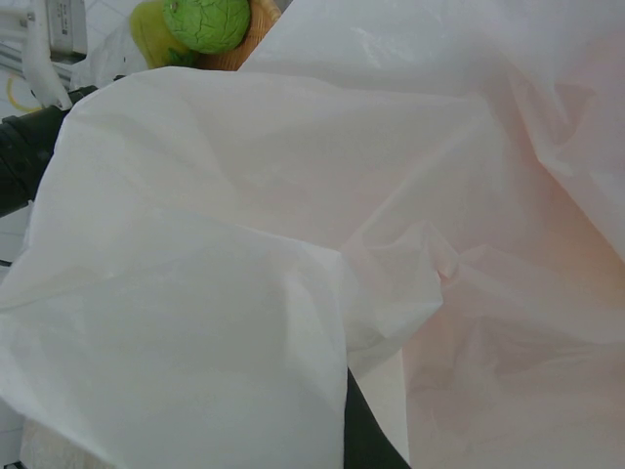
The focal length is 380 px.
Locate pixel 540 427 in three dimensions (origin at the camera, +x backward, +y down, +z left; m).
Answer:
(-0.172, 0.088, -0.102)

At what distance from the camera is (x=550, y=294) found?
6.90 inches

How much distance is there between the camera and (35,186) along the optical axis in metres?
0.259

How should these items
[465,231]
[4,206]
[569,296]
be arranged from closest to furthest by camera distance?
[569,296], [465,231], [4,206]

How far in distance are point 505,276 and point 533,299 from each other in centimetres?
1.6

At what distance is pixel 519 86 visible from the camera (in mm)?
195

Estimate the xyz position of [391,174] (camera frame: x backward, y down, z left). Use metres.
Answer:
(-0.215, -0.034, -0.042)

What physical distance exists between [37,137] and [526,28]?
0.310 meters

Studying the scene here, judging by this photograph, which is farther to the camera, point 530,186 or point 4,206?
point 4,206

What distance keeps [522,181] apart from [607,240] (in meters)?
0.045

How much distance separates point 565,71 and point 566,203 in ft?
0.212

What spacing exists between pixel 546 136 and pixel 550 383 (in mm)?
117

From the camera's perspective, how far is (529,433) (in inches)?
6.86

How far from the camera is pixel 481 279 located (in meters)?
0.192

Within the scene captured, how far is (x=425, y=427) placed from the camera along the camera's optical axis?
0.201m

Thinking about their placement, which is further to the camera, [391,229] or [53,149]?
[53,149]

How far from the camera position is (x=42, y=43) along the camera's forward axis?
0.259m

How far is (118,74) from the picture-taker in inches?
22.68

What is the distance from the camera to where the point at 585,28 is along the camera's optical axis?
0.602ft

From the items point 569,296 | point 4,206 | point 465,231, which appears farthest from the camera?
point 4,206

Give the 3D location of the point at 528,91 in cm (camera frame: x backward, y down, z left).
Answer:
(-19.2, -7.3, -10.8)

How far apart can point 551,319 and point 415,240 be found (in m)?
0.072
